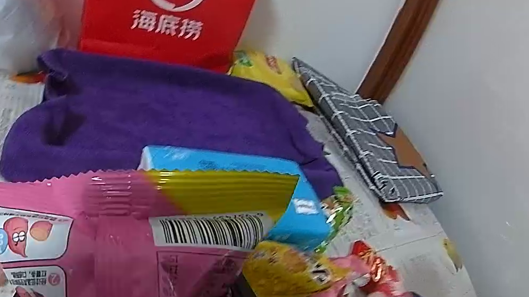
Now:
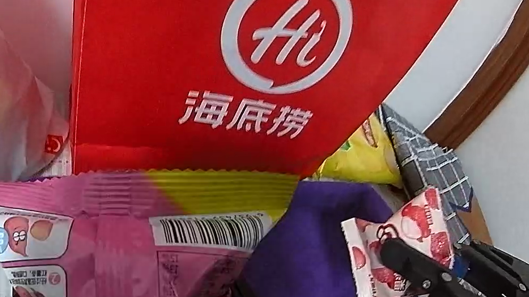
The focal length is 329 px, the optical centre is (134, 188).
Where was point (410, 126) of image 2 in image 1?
[330, 82]
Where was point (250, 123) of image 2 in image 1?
[168, 29]
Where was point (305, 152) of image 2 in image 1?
[208, 51]
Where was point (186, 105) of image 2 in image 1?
[134, 18]
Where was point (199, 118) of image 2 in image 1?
[141, 25]
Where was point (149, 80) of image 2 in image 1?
[117, 3]
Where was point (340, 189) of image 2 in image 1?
[241, 81]
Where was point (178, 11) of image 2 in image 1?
out of view
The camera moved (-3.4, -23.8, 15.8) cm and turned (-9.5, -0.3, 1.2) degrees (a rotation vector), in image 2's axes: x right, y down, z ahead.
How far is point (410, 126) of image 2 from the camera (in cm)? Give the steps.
Match in image 1: (330, 82)
Lens distortion: too large to triangulate
Estimated depth ≈ 40.0 cm
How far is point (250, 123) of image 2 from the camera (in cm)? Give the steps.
Match in image 1: (168, 29)
Lens distortion: too large to triangulate
Estimated depth ≈ 20.7 cm
